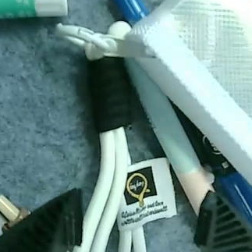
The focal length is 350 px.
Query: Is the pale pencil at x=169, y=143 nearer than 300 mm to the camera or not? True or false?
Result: true
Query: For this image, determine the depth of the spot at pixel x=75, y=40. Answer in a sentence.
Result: The spot at pixel x=75, y=40 sits about 149 mm away.
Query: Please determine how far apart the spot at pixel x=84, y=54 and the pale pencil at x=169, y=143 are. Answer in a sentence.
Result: It's about 54 mm.
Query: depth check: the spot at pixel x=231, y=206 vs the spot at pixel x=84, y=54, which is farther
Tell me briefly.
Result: The spot at pixel x=84, y=54, I'd say.
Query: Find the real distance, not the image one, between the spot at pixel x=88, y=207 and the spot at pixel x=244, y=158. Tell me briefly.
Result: roughly 66 mm
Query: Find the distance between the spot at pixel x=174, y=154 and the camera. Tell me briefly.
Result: 157 mm.
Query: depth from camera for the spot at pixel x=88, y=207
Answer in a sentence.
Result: Its depth is about 144 mm.
